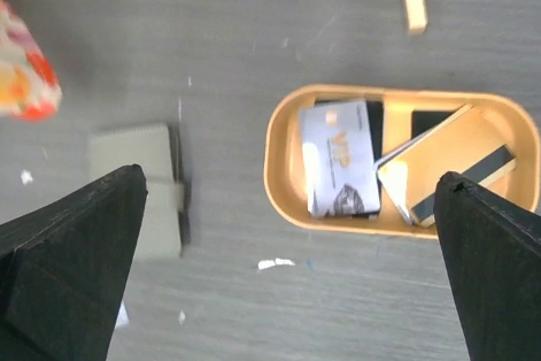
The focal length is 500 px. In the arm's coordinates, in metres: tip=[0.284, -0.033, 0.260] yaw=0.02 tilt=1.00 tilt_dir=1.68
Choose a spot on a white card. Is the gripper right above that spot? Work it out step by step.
White card: at (339, 159)
Where the gripper would land: (334, 177)
Gap right in the picture ≈ 0.004 m
Gap up in the picture ≈ 0.014 m
Picture right, in the arm's axes = (cos(yaw), sin(yaw)) = (cos(0.02), sin(0.02)) = (1.000, 0.020)
Picture up, in the arm's axes = (-sin(yaw), cos(yaw)) = (-0.020, 1.000)
Move = gap right × picture right + gap up × picture up = 0.004 × (1.000, 0.020) + 0.014 × (-0.020, 1.000) = (0.004, 0.014) m
New position = tip + move = (0.284, -0.033) + (0.004, 0.014) = (0.288, -0.019) m
Distance to move = √(0.004² + 0.014²) = 0.015 m
Lined up (within 0.02 m)? 0.015 < 0.02, so yes
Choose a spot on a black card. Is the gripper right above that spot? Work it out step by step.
Black card: at (425, 122)
Where the gripper would land: (334, 177)
Gap right in the picture ≈ 0.071 m
Gap up in the picture ≈ 0.043 m
Picture right, in the arm's axes = (cos(yaw), sin(yaw)) = (cos(0.02), sin(0.02)) = (1.000, 0.020)
Picture up, in the arm's axes = (-sin(yaw), cos(yaw)) = (-0.020, 1.000)
Move = gap right × picture right + gap up × picture up = 0.071 × (1.000, 0.020) + 0.043 × (-0.020, 1.000) = (0.070, 0.044) m
New position = tip + move = (0.284, -0.033) + (0.070, 0.044) = (0.354, 0.011) m
Distance to move = √(0.070² + 0.044²) = 0.083 m
Lined up (within 0.02 m)? 0.083 ≥ 0.02, so no
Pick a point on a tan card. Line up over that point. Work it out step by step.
Tan card: at (448, 159)
Where the gripper would land: (334, 177)
Gap right in the picture ≈ 0.087 m
Gap up in the picture ≈ 0.013 m
Picture right, in the arm's axes = (cos(yaw), sin(yaw)) = (cos(0.02), sin(0.02)) = (1.000, 0.020)
Picture up, in the arm's axes = (-sin(yaw), cos(yaw)) = (-0.020, 1.000)
Move = gap right × picture right + gap up × picture up = 0.087 × (1.000, 0.020) + 0.013 × (-0.020, 1.000) = (0.087, 0.015) m
New position = tip + move = (0.284, -0.033) + (0.087, 0.015) = (0.371, -0.018) m
Distance to move = √(0.087² + 0.015²) = 0.088 m
Already lined up (within 0.02 m)? 0.088 ≥ 0.02, so no
